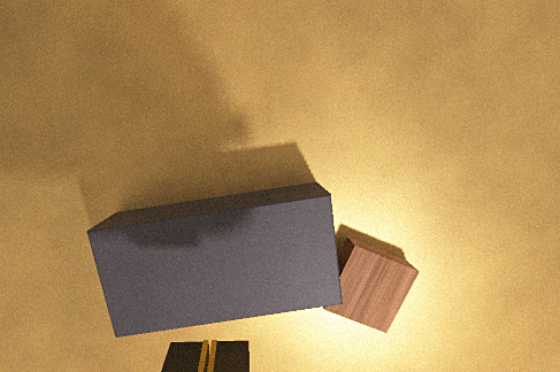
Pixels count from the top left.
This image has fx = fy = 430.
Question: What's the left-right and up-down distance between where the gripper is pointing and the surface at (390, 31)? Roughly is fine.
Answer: 0.09 m to the right, 0.12 m up

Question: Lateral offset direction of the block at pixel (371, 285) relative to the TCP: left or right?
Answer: right

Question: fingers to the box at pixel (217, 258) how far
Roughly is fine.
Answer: 0.06 m

